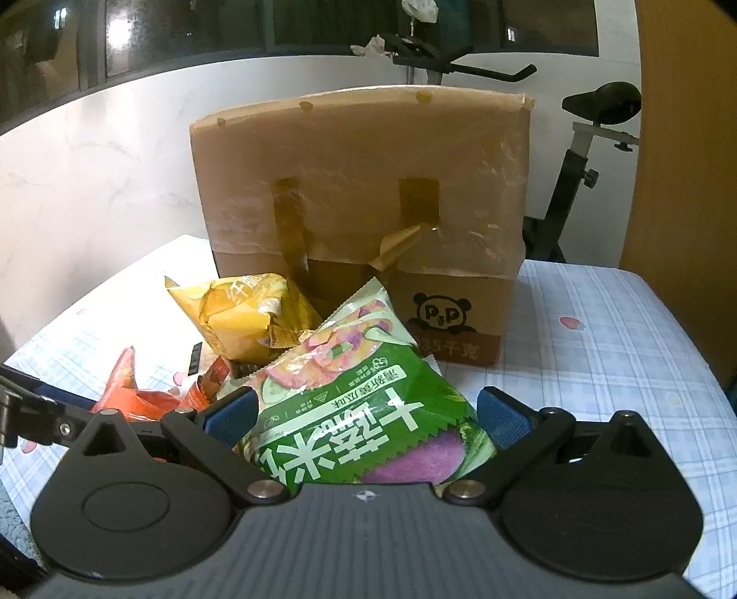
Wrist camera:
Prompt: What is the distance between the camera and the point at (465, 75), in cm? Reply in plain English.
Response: 114.5 cm.

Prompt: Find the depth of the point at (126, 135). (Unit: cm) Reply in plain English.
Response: 83.8 cm or so.

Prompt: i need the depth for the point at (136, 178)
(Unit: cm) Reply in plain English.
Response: It's roughly 91.7 cm from the lens.

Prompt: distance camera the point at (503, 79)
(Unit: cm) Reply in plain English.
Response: The point at (503, 79) sits about 99.5 cm away.

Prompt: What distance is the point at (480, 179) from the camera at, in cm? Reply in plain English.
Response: The depth is 21.1 cm.

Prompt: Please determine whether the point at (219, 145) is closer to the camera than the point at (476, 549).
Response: no

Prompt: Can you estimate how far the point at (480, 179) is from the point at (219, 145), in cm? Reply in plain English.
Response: Around 22.4 cm.

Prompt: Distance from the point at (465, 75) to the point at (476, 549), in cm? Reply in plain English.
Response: About 153.0 cm.

